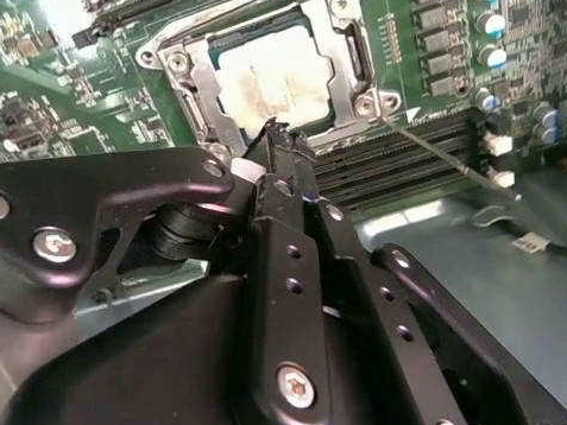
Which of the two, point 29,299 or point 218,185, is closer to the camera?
point 29,299

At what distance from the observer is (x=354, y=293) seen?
3.76 inches

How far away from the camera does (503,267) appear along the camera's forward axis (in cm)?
21.4

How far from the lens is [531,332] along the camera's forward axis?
0.615 ft

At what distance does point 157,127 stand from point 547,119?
6.97 inches

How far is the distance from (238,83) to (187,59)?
2.3 cm

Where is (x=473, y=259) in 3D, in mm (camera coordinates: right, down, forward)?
(86, 21, 222)

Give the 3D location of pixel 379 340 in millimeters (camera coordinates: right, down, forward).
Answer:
(16, 21, 82)

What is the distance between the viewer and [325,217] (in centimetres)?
12.2

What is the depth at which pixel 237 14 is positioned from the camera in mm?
182

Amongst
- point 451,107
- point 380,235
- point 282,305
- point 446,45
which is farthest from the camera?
point 380,235

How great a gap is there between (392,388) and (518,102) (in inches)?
7.47

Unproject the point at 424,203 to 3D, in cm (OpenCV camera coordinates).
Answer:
(7.3, -0.5, 25.2)

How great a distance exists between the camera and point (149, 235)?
0.349ft

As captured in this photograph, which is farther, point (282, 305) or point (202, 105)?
point (202, 105)

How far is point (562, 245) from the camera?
210 mm

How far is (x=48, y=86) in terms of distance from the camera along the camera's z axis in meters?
0.194

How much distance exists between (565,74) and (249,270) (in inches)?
7.76

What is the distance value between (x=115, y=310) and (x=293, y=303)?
8.16 inches

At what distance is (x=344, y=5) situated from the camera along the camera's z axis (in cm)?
18.3

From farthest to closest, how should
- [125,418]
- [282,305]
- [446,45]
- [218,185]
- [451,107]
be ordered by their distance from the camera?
[451,107] → [446,45] → [218,185] → [282,305] → [125,418]

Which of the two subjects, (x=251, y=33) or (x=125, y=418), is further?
(x=251, y=33)

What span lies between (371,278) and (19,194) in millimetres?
67
